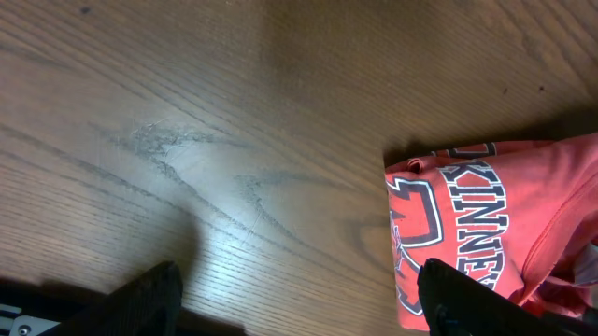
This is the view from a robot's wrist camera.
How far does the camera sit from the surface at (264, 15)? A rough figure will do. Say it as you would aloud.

Twenty-three centimetres.

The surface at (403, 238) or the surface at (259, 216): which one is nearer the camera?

The surface at (403, 238).

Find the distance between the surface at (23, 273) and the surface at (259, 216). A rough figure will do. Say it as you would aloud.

Twenty-one centimetres.

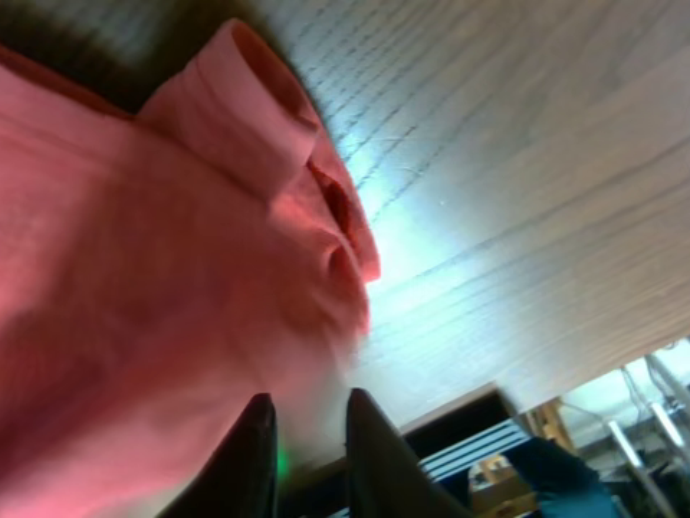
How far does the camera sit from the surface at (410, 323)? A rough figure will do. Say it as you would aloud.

Twenty-five centimetres.

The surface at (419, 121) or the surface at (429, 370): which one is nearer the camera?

The surface at (419, 121).

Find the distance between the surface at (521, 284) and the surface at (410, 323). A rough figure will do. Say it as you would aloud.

Six centimetres.

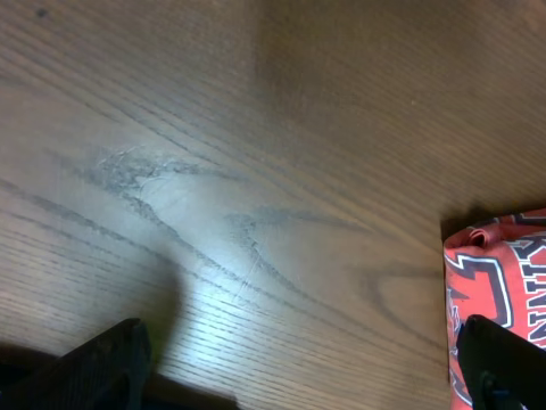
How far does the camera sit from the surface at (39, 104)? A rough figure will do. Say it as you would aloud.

Twenty-four centimetres.

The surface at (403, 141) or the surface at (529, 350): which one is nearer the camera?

The surface at (529, 350).

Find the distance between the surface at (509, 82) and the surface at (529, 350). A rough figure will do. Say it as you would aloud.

Twenty-five centimetres.

